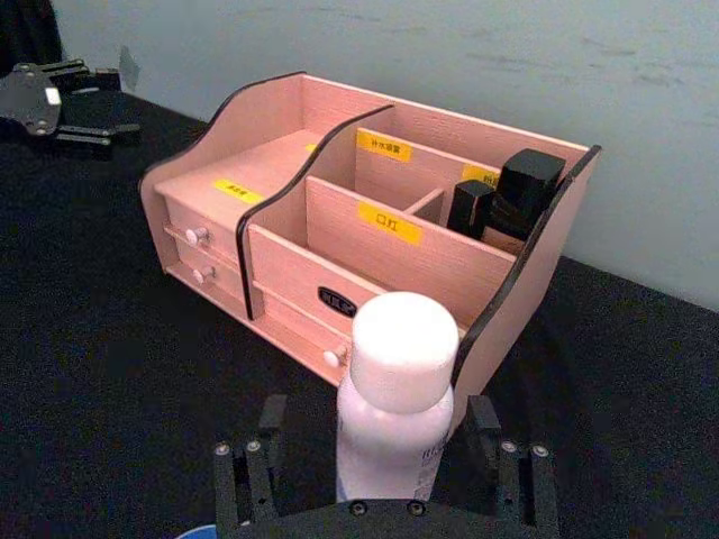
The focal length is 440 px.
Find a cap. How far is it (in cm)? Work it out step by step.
Pixel: (406, 336)
Endpoints: (399, 413), (408, 292)
Span in the image = √((408 - 399)² + (413 - 292)²) = 121 px
Physical span ≈ 4.1 cm
Depth = focal length × physical span / span in the image = 440 × 4.1 / 121 = 14.9 cm
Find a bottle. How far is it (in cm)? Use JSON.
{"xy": [396, 399], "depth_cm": 14.3}
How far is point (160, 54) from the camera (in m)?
0.691
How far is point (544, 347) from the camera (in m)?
0.337
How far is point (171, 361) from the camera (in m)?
0.311
